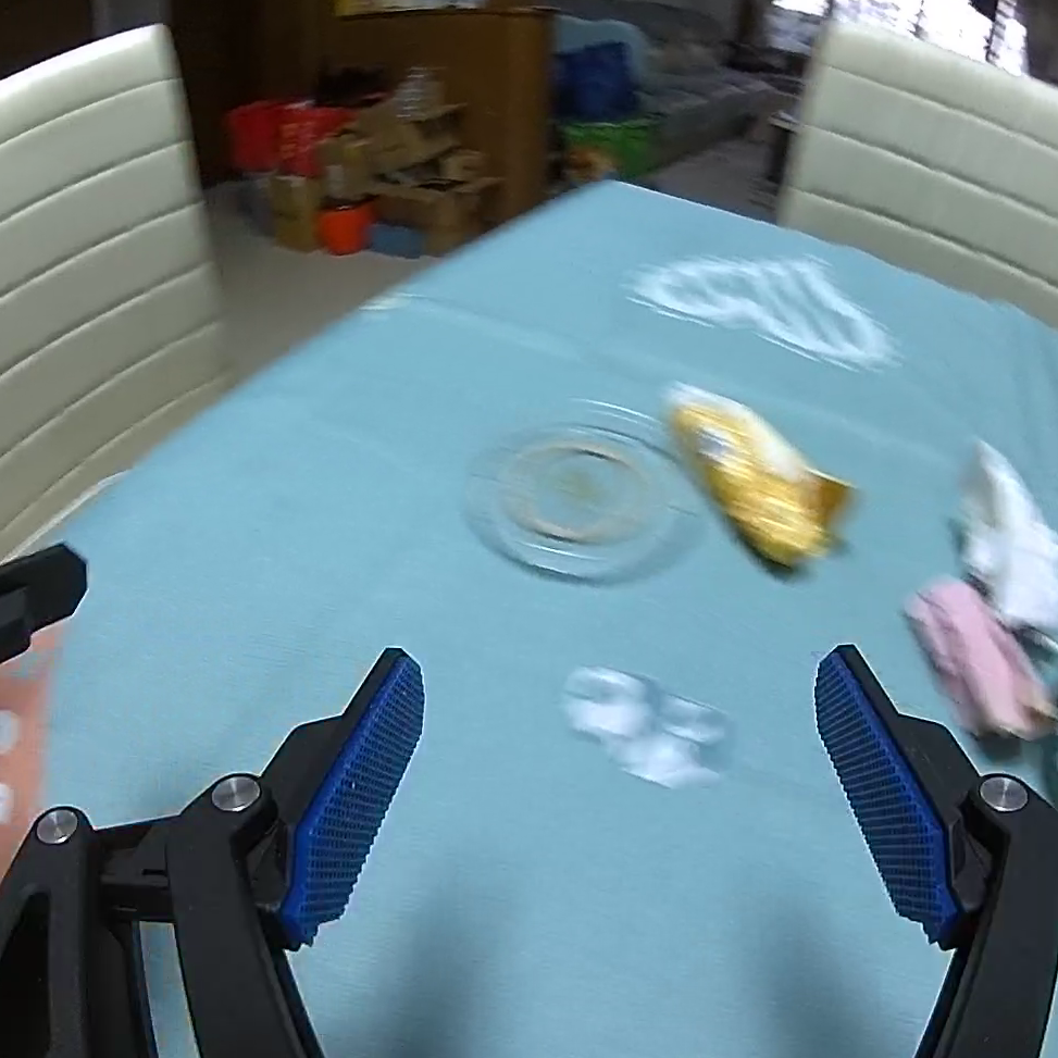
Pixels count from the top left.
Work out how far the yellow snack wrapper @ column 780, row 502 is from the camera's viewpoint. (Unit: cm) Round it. 24 cm
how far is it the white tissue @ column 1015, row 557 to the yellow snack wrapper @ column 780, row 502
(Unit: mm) 92 mm
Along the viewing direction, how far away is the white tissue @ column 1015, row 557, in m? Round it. 0.21 m
